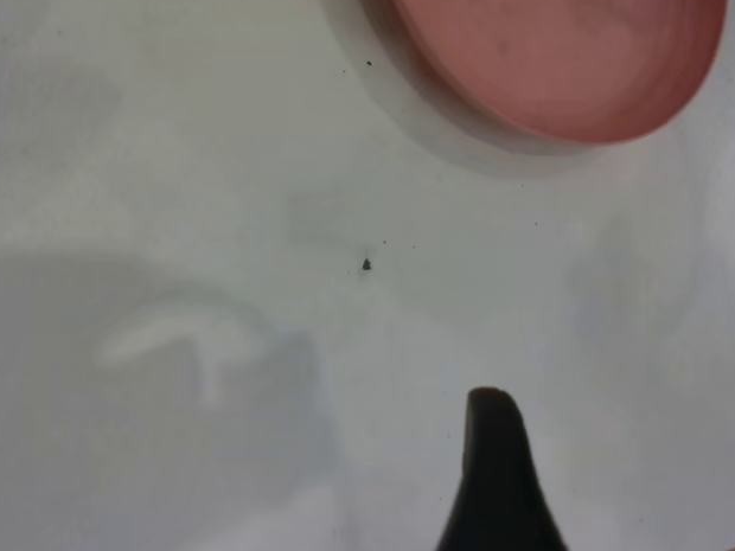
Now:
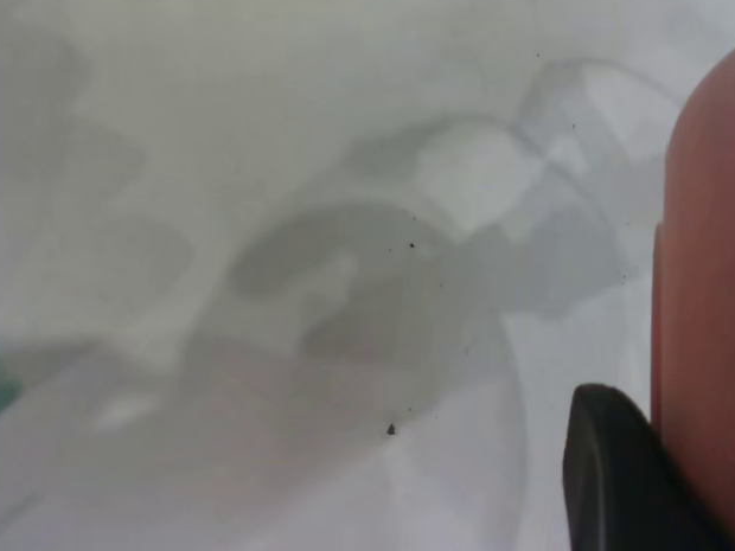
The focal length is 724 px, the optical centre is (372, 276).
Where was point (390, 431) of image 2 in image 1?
[370, 269]
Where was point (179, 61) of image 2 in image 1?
out of view
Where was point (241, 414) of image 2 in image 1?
[207, 266]
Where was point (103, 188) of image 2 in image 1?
[9, 32]
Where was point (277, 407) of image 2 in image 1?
[246, 255]
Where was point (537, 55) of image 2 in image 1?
out of view
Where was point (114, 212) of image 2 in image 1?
[26, 58]
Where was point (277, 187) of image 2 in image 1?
[210, 12]
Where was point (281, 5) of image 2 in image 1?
out of view
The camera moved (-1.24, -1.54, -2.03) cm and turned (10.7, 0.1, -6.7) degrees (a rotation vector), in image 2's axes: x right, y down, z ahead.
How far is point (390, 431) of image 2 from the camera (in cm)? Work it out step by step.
Match in image 1: (370, 269)
Lens distortion: small
With the camera's turn undone = (370, 269) rotated by (-10.7, -0.1, 6.7) degrees = (362, 405)
Parallax in x = 362 - 390 = -28 px
Pixels from centre = 362 - 372 = -10 px
Depth = (focal length × move right - pixels from centre × move ahead) / parallax = (724 × (-1.24) - (-10) × (-2.03)) / (-28) = (-897.76 - 20.3) / (-28) = -918.06 / (-28) = 32.8 cm
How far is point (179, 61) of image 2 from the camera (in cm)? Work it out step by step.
Match in image 1: out of view, so can't triangulate
Depth by eye ≈ 30.0 cm
